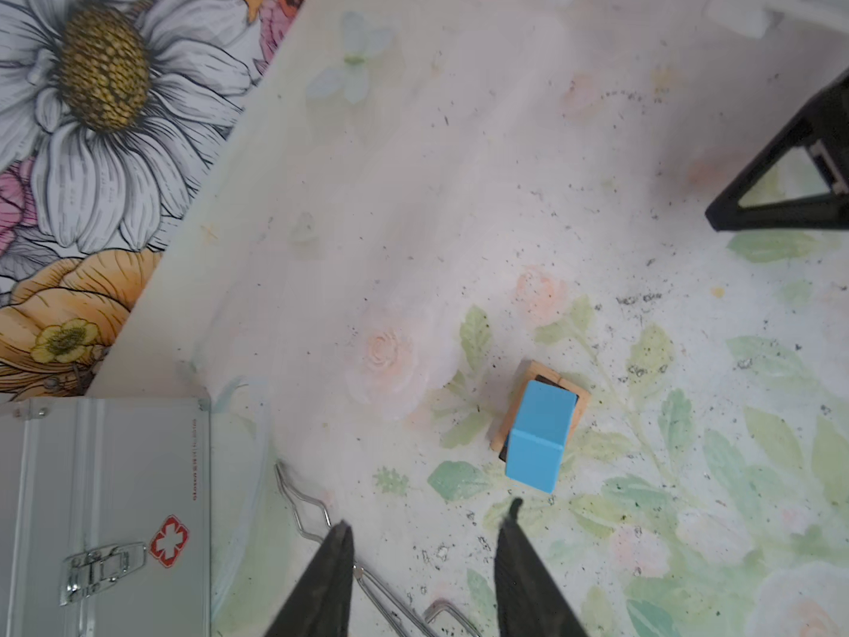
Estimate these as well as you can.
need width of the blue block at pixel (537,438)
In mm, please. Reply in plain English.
The blue block at pixel (537,438): about 28 mm.
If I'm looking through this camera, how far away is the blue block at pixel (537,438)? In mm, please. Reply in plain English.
Depth: 209 mm.
